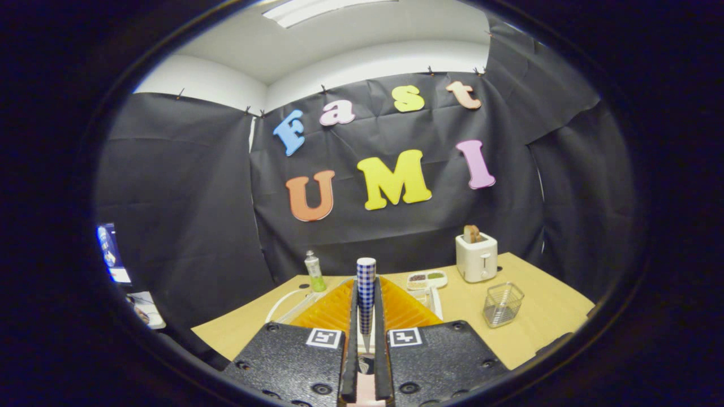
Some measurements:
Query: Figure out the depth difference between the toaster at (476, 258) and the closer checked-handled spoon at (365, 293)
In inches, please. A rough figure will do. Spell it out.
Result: sixteen inches
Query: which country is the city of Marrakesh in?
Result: Marrakesh is in Morocco.
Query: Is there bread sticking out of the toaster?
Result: Yes, there's bread sticking out of the top of the toaster.
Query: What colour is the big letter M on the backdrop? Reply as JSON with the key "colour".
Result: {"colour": "yellow"}
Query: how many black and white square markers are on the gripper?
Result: Two markers
